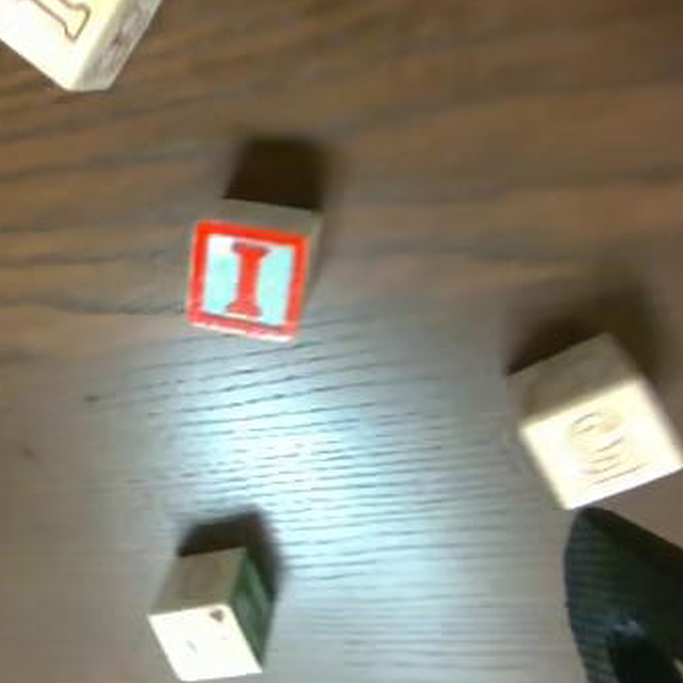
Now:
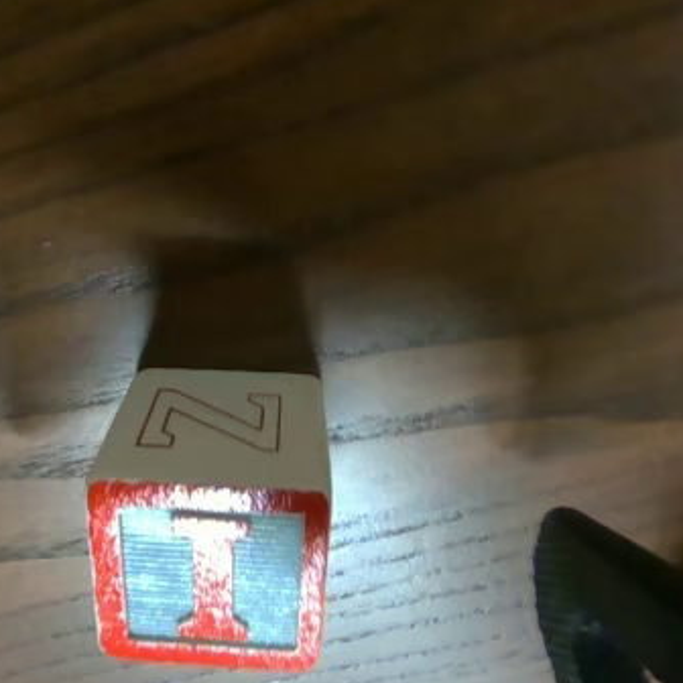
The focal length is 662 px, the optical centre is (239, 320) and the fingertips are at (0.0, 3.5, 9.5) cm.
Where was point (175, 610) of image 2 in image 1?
[228, 297]
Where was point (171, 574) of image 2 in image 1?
[229, 277]
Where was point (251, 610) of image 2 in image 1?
[264, 299]
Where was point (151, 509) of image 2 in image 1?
[225, 238]
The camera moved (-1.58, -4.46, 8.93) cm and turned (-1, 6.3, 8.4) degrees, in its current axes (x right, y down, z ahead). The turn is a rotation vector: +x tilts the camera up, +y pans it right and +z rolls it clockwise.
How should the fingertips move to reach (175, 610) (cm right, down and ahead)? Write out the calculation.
In image 1: (228, 297)
Lens distortion: small
Corrected for the turn = (228, 297) rotated by (1, -6.3, -8.4) degrees = (151, 292)
Parallax in y = 292 − 610 = -318 px
Pixels from centre = 292 − 320 = -28 px
Depth = (focal length × move down − pixels from centre × move ahead) / parallax = (662 × (-4.46) − (-28) × 8.93) / (-318) = (-2952.52 − (-250.04)) / (-318) = -2702.48 / (-318) = 8.5 cm
Right of the camera = (x − centre x) × depth / focal length = (175 − 239) × 8.5 / 662 = -0.8 cm
Down from the camera = (y − centre y) × depth / focal length = (610 − 320) × 8.5 / 662 = 3.7 cm
From the fingertips = (right, down, depth) − fingertips = (-0.8, 3.7, 8.5) − (0.0, 3.5, 9.5) = (-0.8, 0.2, -1.0) cm
Would closing now pinch that exact spot? yes
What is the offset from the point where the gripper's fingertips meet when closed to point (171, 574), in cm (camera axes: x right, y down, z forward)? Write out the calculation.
In image 1: (229, 277)
Lens distortion: small
Corrected for the turn = (229, 277) rotated by (1, -6.3, -8.4) degrees = (149, 272)
Parallax in y = 272 − 574 = -302 px
Pixels from centre = 272 − 320 = -48 px
Depth = (focal length × move down − pixels from centre × move ahead) / parallax = (662 × (-4.46) − (-48) × 8.93) / (-302) = (-2952.52 − (-428.64)) / (-302) = -2523.88 / (-302) = 8.4 cm
Right of the camera = (x − centre x) × depth / focal length = (171 − 239) × 8.4 / 662 = -0.9 cm
Down from the camera = (y − centre y) × depth / focal length = (574 − 320) × 8.4 / 662 = 3.2 cm
From the fingertips = (right, down, depth) − fingertips = (-0.9, 3.2, 8.4) − (0.0, 3.5, 9.5) = (-0.9, -0.3, -1.1) cm
Would closing now pinch that exact spot? yes
